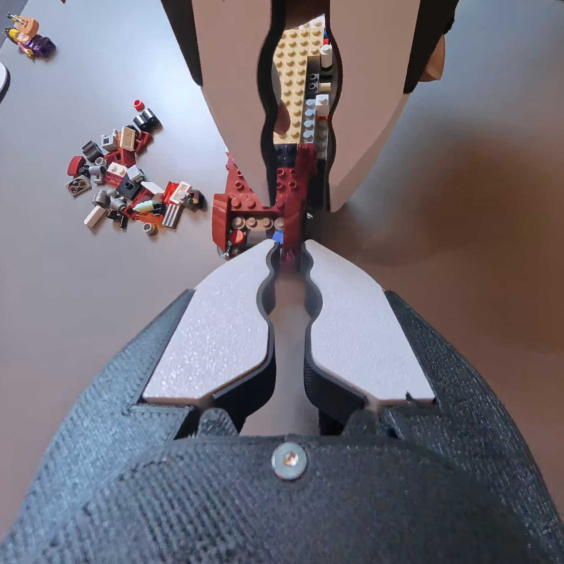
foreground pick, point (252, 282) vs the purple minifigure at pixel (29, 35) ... Point (252, 282).
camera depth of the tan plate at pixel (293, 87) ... 180 mm.
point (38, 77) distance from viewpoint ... 257 mm.
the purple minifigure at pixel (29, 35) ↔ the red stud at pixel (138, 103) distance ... 132 mm.
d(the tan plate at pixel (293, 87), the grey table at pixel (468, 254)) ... 151 mm.
